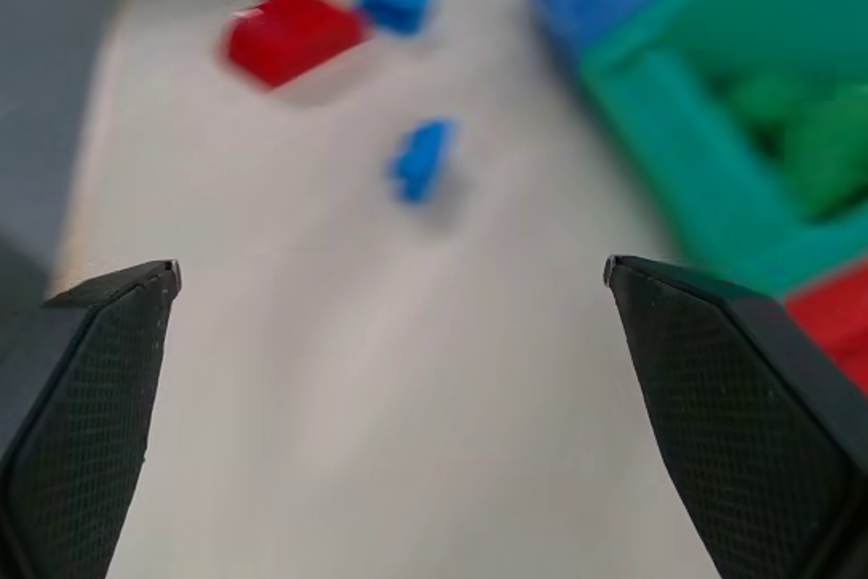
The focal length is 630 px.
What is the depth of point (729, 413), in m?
0.071
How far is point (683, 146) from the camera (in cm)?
19.8
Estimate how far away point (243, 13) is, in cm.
25.9
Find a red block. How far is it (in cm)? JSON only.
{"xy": [290, 35], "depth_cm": 25.9}
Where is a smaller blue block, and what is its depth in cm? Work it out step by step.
Pixel: (421, 157)
Edges: (403, 199), (436, 120)
Size in pixels = sqrt((436 - 403)^2 + (199 - 120)^2) = 86 px
True size: about 3.1 cm
Depth = focal length * true size / size in pixels = 630 * 3.1 / 86 = 22.7 cm
